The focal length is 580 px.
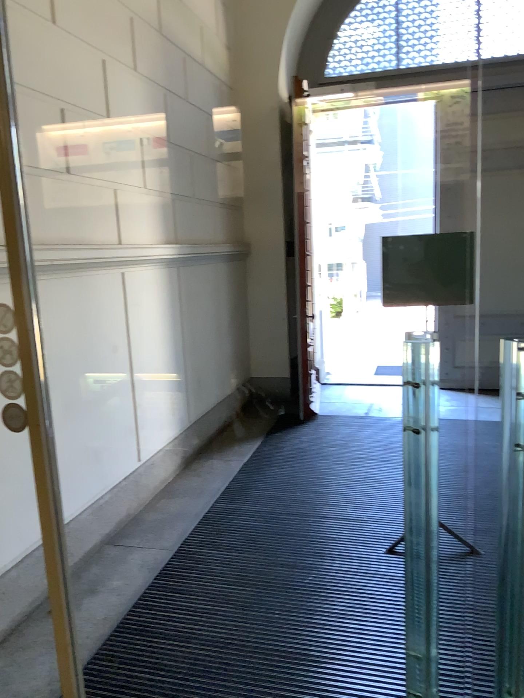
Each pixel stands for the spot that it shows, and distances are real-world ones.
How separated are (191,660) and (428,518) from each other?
154cm

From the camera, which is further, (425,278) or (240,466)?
(240,466)

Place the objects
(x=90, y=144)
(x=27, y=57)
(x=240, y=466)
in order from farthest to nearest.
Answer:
(x=240, y=466)
(x=90, y=144)
(x=27, y=57)

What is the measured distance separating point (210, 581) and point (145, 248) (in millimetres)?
2311

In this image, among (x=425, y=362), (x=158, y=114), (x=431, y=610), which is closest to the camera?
(x=425, y=362)

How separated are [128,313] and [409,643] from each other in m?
2.60

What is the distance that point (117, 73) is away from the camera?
3.83 metres

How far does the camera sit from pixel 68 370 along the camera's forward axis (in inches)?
129

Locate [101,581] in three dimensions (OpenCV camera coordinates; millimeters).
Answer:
(-873, 1310, 3170)

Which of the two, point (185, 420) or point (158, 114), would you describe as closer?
point (158, 114)

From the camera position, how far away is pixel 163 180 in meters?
4.42

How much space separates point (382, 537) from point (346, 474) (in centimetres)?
101

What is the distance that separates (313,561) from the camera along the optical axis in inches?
130

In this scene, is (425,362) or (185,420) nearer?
(425,362)

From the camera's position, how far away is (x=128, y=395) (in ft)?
13.1

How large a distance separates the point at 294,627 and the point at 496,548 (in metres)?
1.27

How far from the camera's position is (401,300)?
332cm

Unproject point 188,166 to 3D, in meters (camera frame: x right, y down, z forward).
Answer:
(-0.60, -1.46, 4.83)

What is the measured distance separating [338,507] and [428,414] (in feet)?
8.58

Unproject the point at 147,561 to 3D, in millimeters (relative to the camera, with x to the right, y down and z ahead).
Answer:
(-654, 1271, 3344)

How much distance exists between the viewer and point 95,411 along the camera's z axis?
11.8ft

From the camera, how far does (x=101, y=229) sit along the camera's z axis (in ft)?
12.0

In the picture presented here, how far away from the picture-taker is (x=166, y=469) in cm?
447
